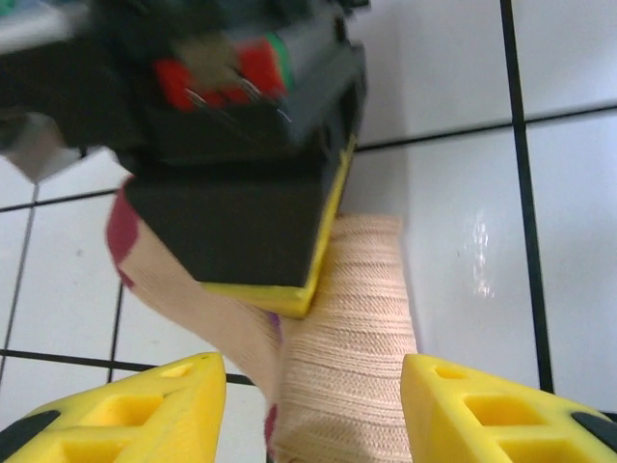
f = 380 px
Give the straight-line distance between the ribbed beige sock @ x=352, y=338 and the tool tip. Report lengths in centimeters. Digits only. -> 2.6
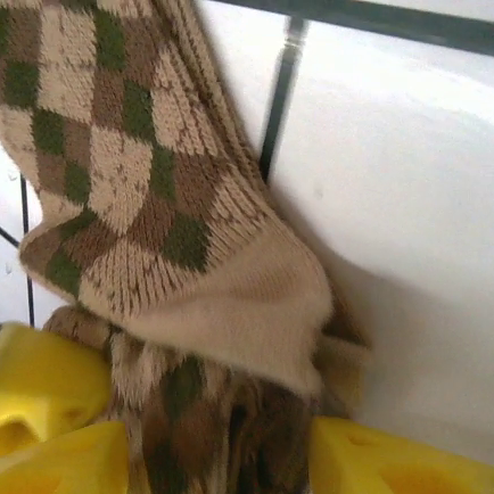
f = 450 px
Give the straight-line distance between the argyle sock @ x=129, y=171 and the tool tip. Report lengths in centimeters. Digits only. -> 6.7
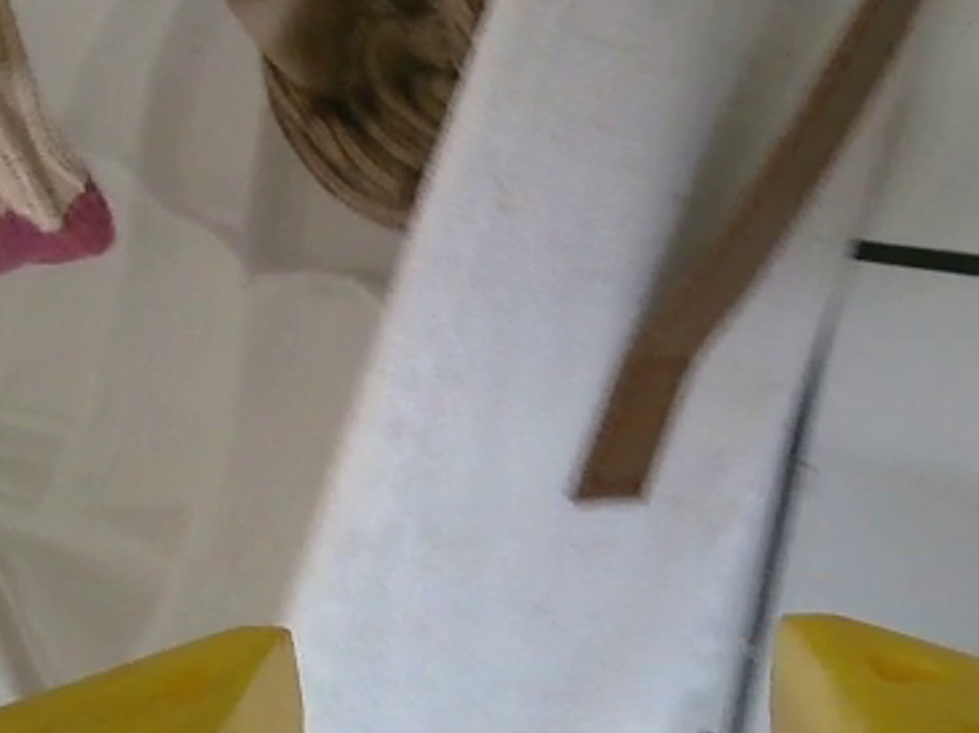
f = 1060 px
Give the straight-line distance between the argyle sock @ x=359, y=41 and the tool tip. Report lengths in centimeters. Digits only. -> 11.4
